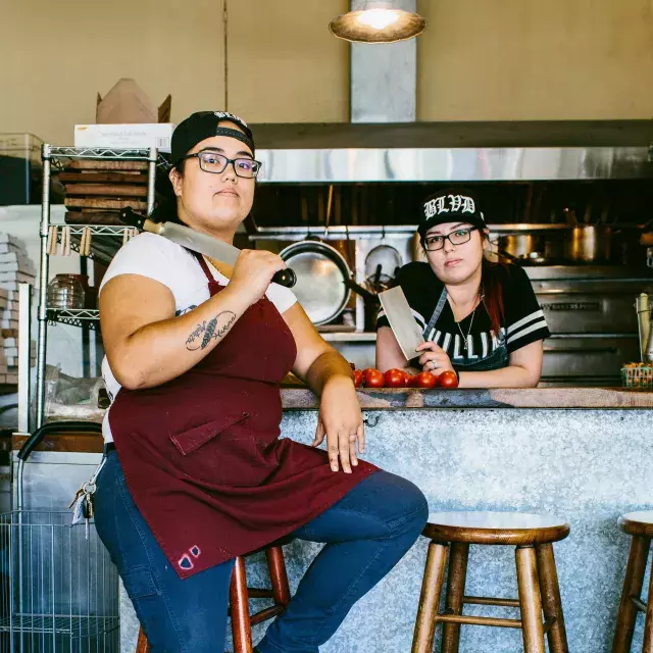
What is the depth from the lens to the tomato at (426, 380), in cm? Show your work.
Edge pixels: (413, 380), (437, 380)
Actual span across the line of sight ≈ 7.2 cm
Span in the image = 437 − 413 = 24 px
Focal length ≈ 790 px
Depth = focal length × actual span ÷ span in the image = 790 × 7.2 ÷ 24 = 237.0 cm
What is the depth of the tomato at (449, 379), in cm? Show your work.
Edge pixels: (437, 379), (458, 379)
Actual span across the line of sight ≈ 6.4 cm
Span in the image = 458 − 437 = 21 px
Depth = focal length × actual span ÷ span in the image = 790 × 6.4 ÷ 21 = 240.8 cm
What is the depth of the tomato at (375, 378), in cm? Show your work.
Edge pixels: (363, 377), (384, 377)
Actual span across the line of sight ≈ 6.1 cm
Span in the image = 384 − 363 = 21 px
Depth = focal length × actual span ÷ span in the image = 790 × 6.1 ÷ 21 = 229.5 cm
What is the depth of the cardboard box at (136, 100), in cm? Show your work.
Edge pixels: (96, 100), (172, 100)
Actual span across the line of sight ≈ 35.4 cm
Span in the image = 172 − 96 = 76 px
Depth = focal length × actual span ÷ span in the image = 790 × 35.4 ÷ 76 = 368.0 cm
